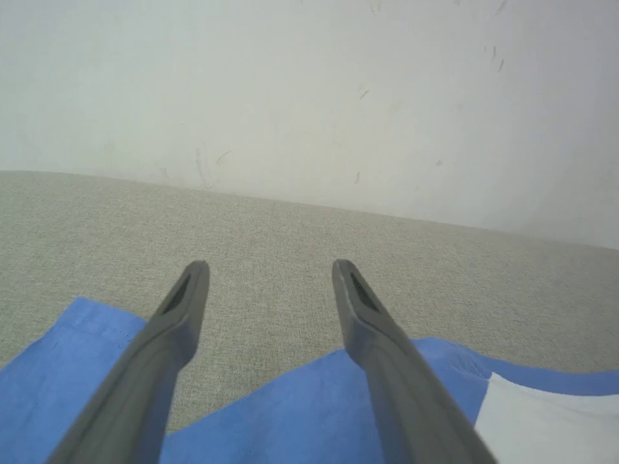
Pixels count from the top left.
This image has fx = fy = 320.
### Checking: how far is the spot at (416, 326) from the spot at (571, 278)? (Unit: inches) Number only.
9.6

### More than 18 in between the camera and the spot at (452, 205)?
Yes

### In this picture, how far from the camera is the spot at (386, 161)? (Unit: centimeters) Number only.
53.6

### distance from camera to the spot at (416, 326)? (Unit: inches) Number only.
9.7

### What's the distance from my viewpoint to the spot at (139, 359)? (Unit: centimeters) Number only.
6.4

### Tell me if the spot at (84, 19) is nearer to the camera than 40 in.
Yes

